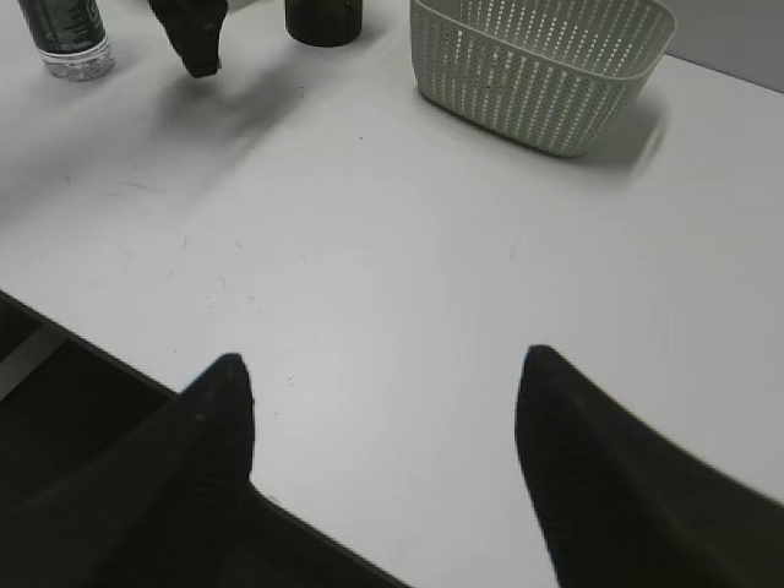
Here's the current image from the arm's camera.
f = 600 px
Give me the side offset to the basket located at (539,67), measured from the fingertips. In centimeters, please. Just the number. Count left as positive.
-12.1

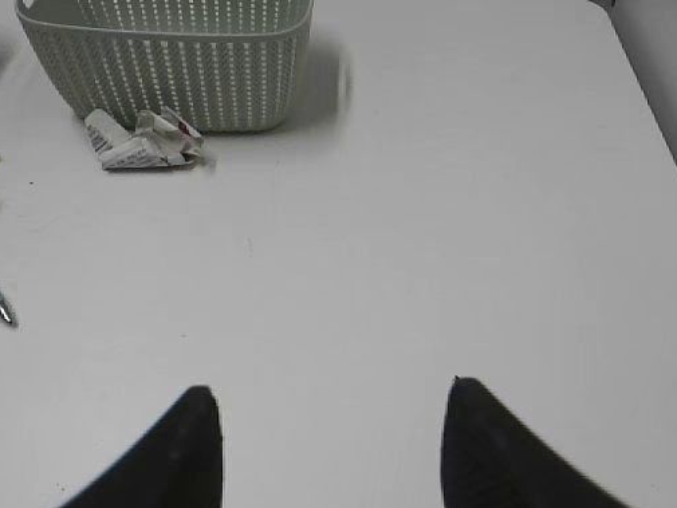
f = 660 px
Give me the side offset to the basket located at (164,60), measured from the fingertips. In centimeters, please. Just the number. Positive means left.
+11.2

